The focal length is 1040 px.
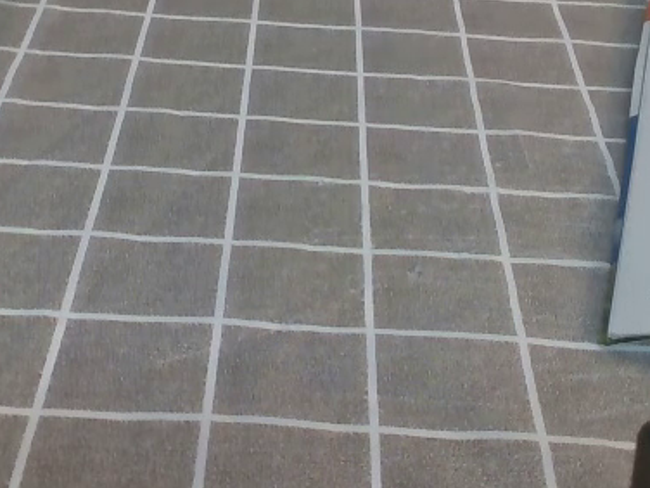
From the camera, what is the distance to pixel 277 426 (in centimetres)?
31.9

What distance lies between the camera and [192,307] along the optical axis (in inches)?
13.97

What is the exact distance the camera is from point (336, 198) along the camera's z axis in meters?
0.410

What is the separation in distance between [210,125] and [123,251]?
0.291 ft

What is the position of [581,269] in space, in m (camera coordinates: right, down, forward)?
(0.095, 0.009, 0.389)

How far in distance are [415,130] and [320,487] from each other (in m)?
0.195

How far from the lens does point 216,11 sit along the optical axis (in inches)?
20.38

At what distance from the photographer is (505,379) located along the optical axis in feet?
1.123

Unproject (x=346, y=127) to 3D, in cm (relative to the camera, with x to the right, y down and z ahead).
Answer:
(0.9, -5.0, 44.9)

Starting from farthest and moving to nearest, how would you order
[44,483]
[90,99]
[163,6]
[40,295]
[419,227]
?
[163,6] > [90,99] > [419,227] > [40,295] > [44,483]

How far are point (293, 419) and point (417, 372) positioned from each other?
0.151 feet

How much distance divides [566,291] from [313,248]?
92mm

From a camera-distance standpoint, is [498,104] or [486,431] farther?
[498,104]

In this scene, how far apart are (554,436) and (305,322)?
8.9cm

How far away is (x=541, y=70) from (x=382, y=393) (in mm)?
229

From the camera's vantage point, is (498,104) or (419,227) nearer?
(419,227)

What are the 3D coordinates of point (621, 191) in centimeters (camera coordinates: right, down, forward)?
(12.0, -2.1, 42.5)

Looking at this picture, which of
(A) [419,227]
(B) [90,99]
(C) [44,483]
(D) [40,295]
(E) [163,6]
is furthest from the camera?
(E) [163,6]

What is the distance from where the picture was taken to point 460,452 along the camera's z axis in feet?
1.041

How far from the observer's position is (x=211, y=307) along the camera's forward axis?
0.356 metres

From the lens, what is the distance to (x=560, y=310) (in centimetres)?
37.1

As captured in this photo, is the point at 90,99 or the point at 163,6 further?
the point at 163,6

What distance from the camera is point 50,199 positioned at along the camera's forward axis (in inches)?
15.48
